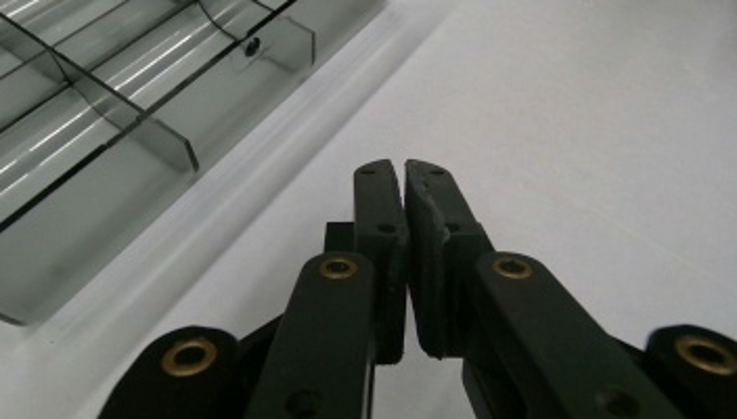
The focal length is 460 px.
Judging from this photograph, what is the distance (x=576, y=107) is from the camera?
0.601 ft

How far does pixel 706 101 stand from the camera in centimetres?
19.2

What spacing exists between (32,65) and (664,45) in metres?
0.261

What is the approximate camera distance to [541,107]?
181 millimetres

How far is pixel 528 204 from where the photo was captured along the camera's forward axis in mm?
159

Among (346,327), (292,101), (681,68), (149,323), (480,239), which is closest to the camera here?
(346,327)

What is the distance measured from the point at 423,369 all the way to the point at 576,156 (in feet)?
0.327

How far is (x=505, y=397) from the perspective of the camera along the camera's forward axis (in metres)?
0.070

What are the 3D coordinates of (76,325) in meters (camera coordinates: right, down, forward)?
(-0.082, 0.032, 0.127)

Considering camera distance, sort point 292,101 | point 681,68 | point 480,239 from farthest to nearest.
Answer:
point 681,68, point 292,101, point 480,239

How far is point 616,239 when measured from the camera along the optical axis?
0.508 feet

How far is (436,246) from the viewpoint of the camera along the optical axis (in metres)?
0.085

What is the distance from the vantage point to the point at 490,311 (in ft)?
0.222

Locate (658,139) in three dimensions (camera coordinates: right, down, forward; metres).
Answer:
(0.115, -0.028, 0.179)

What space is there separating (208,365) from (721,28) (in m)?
0.272

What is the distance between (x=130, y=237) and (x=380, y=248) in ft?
0.303

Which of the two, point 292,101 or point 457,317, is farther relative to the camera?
point 292,101

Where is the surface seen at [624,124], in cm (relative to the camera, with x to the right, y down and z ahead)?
(10.3, -3.4, 18.1)

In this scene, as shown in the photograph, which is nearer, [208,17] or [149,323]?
[149,323]

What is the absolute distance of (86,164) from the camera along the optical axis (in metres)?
0.101

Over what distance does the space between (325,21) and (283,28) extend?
27 mm

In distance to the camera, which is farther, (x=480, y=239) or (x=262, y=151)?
(x=262, y=151)

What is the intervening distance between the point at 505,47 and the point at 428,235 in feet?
0.460
